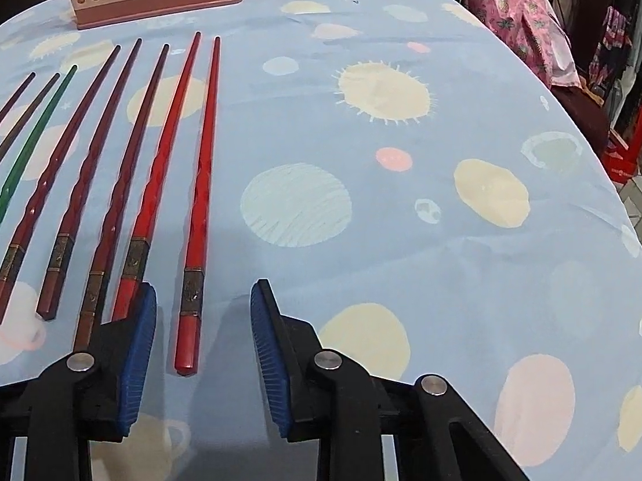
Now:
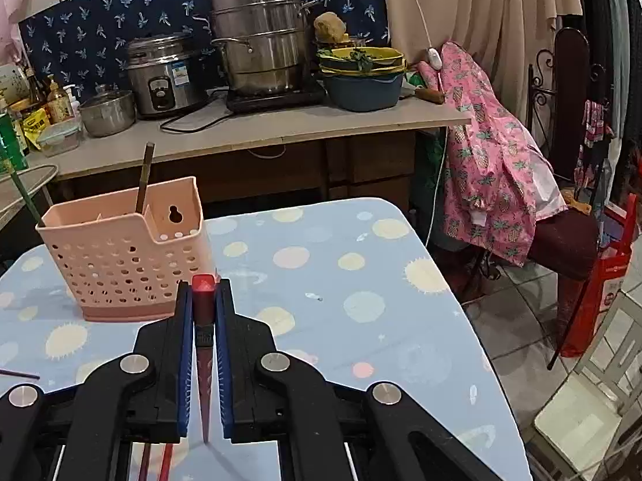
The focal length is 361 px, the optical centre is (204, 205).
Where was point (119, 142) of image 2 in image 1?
out of view
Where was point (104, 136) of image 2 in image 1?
out of view
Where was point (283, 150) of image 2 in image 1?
out of view
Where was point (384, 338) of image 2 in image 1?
[434, 35]
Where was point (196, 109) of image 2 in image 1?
out of view
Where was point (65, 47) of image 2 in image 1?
out of view
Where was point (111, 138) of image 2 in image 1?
out of view
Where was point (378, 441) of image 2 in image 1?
on the gripper
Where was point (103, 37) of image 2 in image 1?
out of view
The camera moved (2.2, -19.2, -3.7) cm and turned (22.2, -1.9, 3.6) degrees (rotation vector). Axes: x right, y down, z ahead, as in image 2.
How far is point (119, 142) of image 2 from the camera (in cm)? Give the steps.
Same point in image 1: out of view, so can't triangulate
Depth by eye ≈ 100.4 cm
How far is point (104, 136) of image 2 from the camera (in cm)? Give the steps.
Same point in image 1: out of view, so can't triangulate
Depth by eye ≈ 109.5 cm
